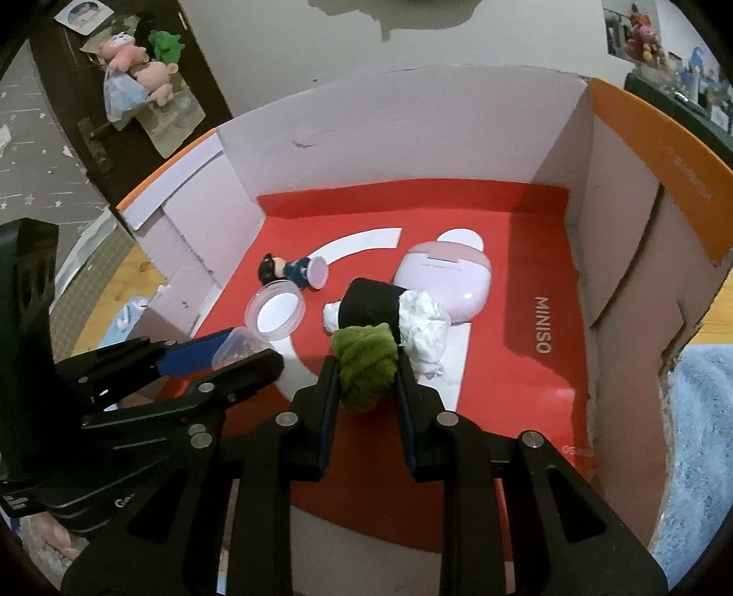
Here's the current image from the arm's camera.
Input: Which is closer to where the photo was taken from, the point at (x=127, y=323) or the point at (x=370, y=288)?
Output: The point at (x=370, y=288).
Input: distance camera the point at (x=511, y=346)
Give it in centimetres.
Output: 12.5 cm.
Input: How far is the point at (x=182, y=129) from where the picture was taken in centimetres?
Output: 92.5 cm.
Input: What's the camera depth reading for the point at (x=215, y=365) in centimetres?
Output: 14.8 cm.
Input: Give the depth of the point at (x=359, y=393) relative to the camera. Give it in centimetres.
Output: 10.9 cm.
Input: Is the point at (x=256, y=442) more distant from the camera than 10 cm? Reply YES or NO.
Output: NO.
